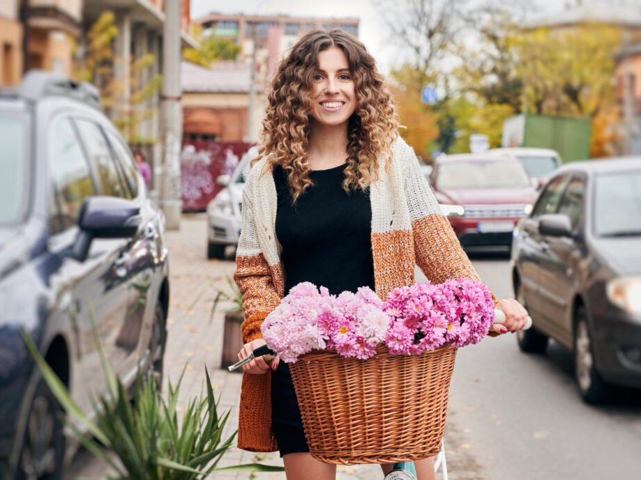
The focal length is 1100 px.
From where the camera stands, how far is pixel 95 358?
460cm

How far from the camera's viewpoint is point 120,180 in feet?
19.3

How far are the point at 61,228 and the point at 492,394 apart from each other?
4.35m

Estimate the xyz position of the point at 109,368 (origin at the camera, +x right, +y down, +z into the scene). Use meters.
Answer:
(-0.59, 0.36, 3.07)

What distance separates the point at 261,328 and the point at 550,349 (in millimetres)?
7579

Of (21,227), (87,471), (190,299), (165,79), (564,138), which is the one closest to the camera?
(21,227)

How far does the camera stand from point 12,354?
137 inches

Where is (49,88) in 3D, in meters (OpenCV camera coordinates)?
(-1.21, -0.68, 4.91)

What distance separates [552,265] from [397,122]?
5314 mm

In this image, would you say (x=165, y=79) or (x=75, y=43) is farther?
(x=165, y=79)

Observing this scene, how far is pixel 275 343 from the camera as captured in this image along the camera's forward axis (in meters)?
2.68

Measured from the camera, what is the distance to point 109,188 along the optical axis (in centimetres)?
549

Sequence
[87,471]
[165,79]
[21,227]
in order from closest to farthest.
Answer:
1. [21,227]
2. [87,471]
3. [165,79]

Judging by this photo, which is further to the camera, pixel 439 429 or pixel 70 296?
pixel 70 296

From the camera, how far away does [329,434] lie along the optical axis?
2.76m

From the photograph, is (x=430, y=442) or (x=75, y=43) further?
(x=75, y=43)

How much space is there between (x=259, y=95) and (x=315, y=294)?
68.2m

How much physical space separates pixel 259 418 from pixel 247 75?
2467 inches

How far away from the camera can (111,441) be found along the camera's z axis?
3083mm

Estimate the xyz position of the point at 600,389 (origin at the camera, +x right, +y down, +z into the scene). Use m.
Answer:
(1.84, 0.98, 7.22)

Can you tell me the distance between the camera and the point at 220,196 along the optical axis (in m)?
18.2

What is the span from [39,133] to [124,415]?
1782 mm

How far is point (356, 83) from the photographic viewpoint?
3.27m
